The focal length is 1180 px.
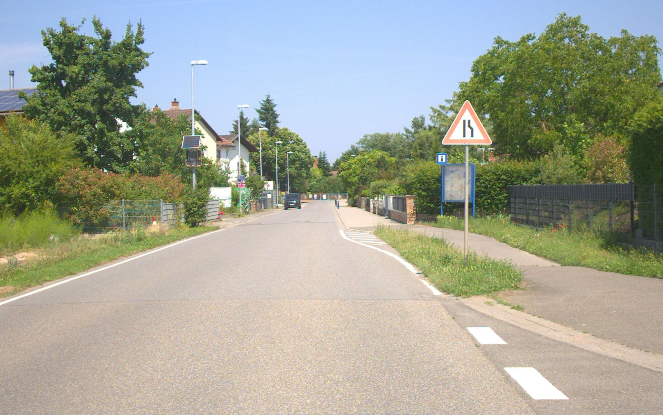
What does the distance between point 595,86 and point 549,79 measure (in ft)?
13.0

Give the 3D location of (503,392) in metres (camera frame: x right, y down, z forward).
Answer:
(1.32, 1.42, 8.93)

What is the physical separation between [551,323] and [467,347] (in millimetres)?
2344

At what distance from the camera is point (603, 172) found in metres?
35.9

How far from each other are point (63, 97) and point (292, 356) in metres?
46.1

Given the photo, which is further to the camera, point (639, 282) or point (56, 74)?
point (56, 74)

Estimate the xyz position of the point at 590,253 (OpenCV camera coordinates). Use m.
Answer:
(6.11, 1.17, 27.67)

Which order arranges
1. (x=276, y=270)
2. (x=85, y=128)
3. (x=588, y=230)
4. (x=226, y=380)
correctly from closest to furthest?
(x=226, y=380)
(x=276, y=270)
(x=588, y=230)
(x=85, y=128)

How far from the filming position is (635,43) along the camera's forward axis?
57940 millimetres

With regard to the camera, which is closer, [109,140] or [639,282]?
[639,282]

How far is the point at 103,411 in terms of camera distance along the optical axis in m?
8.19

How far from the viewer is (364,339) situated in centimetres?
1218

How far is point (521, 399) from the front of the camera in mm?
8619

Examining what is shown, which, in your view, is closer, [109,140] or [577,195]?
[577,195]

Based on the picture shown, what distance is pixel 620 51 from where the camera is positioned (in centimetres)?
5586

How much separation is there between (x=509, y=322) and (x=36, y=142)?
36.2 meters

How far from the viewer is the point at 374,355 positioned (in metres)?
11.0

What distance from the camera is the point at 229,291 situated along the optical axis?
17.7 metres

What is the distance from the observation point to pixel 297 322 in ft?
44.4

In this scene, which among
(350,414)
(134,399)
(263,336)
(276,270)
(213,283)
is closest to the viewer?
(350,414)

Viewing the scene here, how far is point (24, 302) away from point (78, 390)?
27.3 ft

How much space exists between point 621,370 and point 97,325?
618 cm

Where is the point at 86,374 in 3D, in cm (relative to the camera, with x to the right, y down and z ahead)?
(-202, 142, 987)
